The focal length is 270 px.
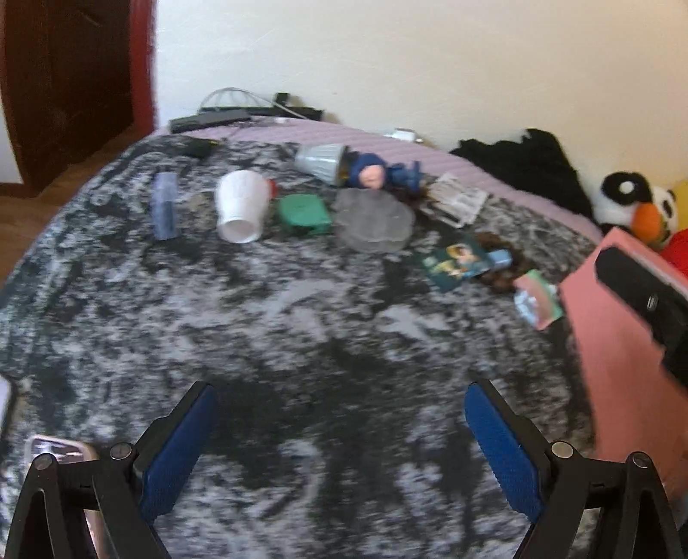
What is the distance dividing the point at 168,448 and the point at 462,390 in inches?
9.44

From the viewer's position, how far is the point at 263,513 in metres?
0.151

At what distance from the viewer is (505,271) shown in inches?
11.93

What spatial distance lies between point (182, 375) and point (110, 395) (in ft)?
0.258

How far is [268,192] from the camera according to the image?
11.75 inches

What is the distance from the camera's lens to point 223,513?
0.473ft

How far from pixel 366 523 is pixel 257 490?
0.087m

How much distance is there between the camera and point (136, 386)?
188 millimetres

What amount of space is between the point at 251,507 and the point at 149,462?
14.7 cm

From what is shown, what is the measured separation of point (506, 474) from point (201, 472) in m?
0.204

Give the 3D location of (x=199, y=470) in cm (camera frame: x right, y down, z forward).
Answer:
(-10.6, 14.2, 16.2)

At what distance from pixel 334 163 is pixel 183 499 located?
1.295ft

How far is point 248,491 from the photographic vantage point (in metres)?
0.160

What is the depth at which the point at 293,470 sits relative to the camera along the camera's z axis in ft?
0.587

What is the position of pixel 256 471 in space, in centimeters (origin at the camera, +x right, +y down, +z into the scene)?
(-6.2, 14.0, 17.3)

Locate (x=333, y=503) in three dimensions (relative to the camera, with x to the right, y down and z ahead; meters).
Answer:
(-0.004, 0.165, 0.166)

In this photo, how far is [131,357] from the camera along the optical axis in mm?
202

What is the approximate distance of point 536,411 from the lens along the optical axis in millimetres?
210
